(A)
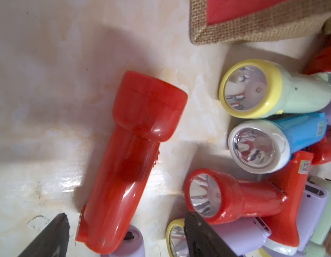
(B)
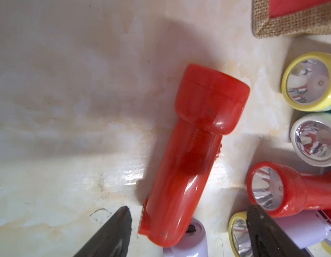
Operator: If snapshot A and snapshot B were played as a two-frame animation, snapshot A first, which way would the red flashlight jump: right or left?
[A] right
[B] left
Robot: A
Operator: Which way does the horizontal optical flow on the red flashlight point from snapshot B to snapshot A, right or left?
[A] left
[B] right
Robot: A
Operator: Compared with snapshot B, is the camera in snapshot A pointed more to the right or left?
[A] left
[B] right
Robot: B
